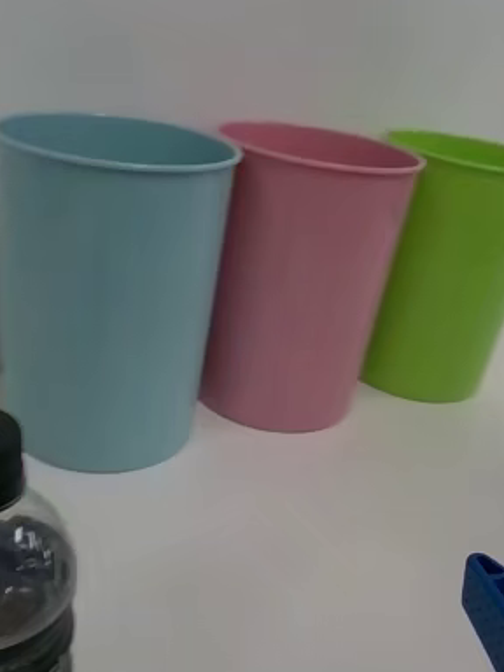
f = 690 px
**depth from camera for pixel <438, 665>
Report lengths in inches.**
14.4

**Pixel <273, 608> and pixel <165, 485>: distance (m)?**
0.131

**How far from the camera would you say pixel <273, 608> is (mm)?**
388

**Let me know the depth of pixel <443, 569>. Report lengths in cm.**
44.0

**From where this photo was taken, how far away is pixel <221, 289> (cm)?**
54.3

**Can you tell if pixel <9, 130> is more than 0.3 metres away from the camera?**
Yes

